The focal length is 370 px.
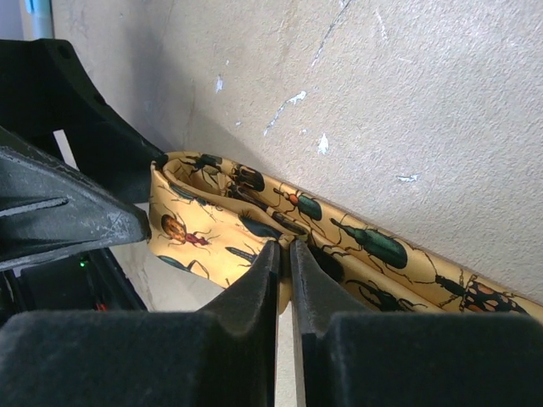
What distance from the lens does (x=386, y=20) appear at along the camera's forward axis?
0.364ft

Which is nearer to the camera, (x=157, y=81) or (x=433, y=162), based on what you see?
(x=433, y=162)

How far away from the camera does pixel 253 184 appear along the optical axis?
168 millimetres

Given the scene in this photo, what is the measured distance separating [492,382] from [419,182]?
9.1cm

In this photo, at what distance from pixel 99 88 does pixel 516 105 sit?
302 mm

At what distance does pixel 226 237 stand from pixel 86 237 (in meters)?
0.064

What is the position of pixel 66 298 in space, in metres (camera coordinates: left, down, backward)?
(0.198, 0.092, -0.363)

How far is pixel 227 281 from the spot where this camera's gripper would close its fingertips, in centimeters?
2.9

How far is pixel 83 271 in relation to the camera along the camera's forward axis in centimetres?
37.9

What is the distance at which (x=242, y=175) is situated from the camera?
0.172 meters

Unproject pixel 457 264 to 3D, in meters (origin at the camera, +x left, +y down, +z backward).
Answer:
(-0.057, 0.018, -0.109)

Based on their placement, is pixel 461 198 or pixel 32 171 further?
pixel 32 171

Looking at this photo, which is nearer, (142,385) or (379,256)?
(142,385)

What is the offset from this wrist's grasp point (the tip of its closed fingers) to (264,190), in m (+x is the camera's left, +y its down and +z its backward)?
(0.009, -0.024, -0.014)

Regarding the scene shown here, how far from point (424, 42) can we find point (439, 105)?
1.8 cm

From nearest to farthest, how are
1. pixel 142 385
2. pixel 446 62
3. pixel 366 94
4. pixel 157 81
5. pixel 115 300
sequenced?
pixel 142 385 → pixel 446 62 → pixel 366 94 → pixel 157 81 → pixel 115 300

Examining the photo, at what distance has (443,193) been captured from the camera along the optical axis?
10.8cm

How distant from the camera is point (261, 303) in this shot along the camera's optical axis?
83 mm

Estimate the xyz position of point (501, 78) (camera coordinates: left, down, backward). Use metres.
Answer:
(-0.058, -0.032, -0.091)

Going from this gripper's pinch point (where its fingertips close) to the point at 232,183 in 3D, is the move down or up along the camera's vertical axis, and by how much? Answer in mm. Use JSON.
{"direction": "up", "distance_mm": 27}

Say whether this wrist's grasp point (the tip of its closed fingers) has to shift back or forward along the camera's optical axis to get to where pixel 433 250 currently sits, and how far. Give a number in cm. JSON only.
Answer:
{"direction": "back", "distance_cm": 3.5}

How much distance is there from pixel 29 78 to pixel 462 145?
0.218 m

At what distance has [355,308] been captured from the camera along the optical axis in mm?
80

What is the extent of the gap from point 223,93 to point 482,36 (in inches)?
4.64

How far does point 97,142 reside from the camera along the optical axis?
215 millimetres

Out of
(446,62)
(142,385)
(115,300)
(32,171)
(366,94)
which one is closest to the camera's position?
(142,385)

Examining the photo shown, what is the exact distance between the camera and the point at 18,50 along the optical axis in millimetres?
202
